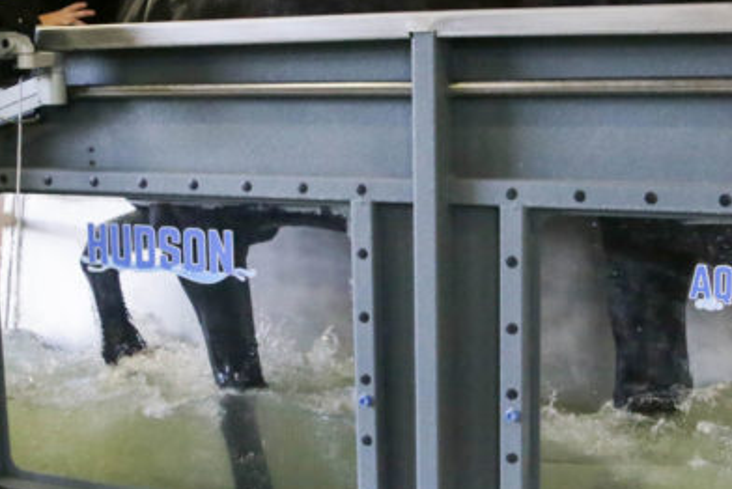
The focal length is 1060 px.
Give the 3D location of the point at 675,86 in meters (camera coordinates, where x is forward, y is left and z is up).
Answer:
(1.72, -0.51, 0.26)

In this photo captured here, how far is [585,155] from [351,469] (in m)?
0.84

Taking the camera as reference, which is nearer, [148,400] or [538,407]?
[538,407]

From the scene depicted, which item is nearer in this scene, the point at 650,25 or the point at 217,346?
the point at 650,25

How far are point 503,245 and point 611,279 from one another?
0.71 ft

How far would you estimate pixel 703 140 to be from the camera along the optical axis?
5.69 feet

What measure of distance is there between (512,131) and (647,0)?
0.68 metres

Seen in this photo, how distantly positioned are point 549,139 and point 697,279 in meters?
0.35

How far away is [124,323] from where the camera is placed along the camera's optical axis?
2367 mm

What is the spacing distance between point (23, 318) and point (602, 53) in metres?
1.45

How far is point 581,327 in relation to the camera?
1962mm

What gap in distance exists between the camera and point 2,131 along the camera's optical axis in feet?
7.68

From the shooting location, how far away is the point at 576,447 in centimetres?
201

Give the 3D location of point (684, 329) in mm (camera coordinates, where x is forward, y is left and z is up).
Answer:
(1875, -567, -151)

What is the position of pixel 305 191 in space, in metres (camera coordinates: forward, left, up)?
(2.01, 0.12, 0.10)

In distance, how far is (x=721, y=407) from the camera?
6.23 feet

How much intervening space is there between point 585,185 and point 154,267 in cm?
95

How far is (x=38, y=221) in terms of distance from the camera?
238 cm

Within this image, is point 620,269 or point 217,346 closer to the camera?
point 620,269

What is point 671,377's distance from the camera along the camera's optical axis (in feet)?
6.27

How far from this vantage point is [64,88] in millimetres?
2211
